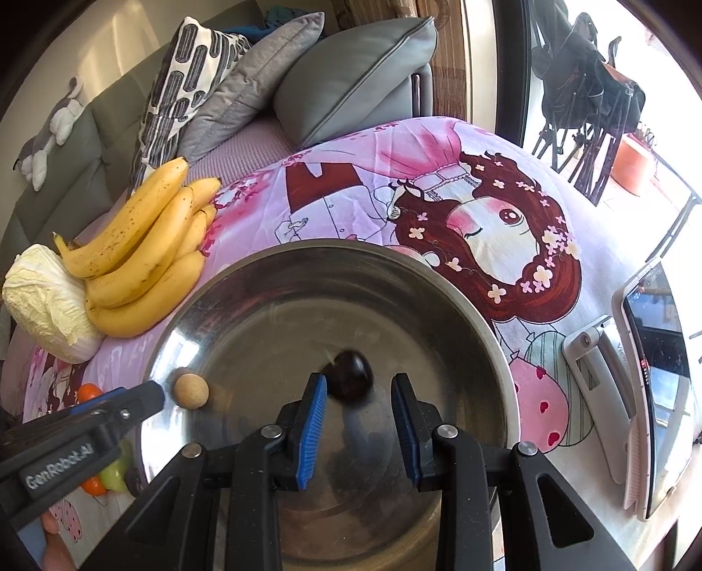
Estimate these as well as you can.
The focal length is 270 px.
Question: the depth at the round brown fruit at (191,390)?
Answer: The camera is 15.5 cm from the round brown fruit at (191,390).

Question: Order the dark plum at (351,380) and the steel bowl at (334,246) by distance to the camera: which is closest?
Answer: The dark plum is closest.

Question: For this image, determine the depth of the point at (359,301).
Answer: Depth: 18.0 cm.

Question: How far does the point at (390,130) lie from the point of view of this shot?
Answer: Maybe 31.8 cm.

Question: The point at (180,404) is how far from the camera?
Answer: Roughly 15.6 cm from the viewpoint.

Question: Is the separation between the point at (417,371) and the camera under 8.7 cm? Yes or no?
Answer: No

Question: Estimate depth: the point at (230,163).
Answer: Estimated at 38.3 cm.

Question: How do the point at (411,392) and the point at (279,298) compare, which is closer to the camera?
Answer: The point at (411,392) is nearer.

